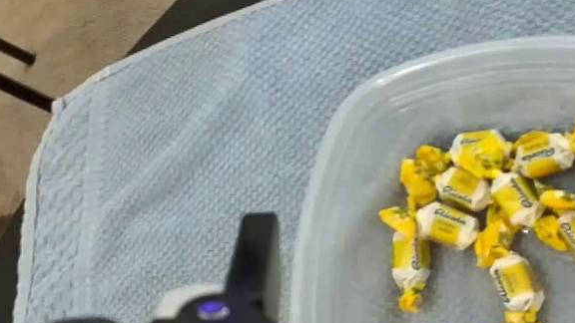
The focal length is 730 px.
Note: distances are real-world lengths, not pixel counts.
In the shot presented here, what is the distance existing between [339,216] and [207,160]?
0.124m

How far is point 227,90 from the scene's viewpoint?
17.00 inches

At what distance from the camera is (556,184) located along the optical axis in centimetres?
30.7

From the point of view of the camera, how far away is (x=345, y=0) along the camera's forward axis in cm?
40.9

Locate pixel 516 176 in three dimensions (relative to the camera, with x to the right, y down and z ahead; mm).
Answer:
(97, 7, 304)

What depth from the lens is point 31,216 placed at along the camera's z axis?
501mm

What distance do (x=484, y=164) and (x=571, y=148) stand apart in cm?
3.8

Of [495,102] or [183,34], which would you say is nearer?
[495,102]

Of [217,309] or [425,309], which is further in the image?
[425,309]

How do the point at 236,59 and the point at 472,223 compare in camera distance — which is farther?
the point at 236,59

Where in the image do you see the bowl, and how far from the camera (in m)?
(538, 81), 0.296 m

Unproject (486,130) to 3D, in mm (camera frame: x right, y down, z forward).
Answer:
(92, -14, 331)

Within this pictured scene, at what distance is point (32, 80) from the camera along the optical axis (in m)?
1.921

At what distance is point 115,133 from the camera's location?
0.482m

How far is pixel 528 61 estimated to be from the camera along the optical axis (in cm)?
28.6

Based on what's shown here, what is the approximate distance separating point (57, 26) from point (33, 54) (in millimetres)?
98

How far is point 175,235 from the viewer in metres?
0.424

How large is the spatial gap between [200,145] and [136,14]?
4.599 feet
